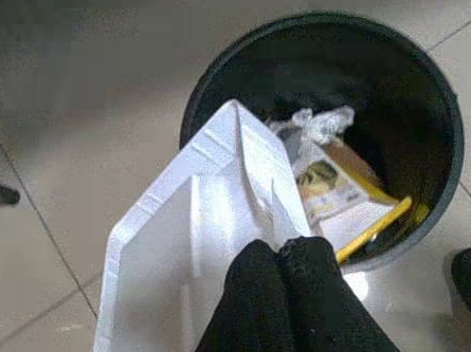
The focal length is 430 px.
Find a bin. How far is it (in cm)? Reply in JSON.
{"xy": [316, 60], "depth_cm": 46.8}
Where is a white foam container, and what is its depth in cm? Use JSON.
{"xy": [224, 195], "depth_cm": 16.3}
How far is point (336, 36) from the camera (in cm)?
42.4
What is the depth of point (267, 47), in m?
0.432
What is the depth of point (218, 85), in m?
0.432
